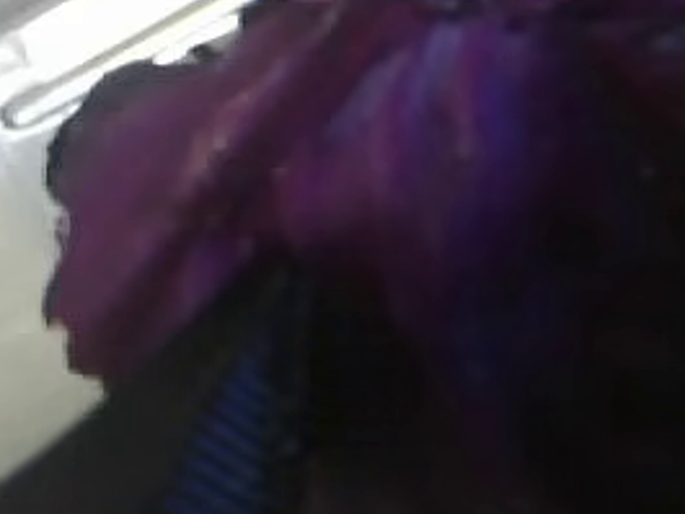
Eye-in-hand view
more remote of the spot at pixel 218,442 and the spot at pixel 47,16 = spot at pixel 47,16
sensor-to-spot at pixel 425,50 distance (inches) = 4.0
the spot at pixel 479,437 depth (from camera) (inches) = 4.3
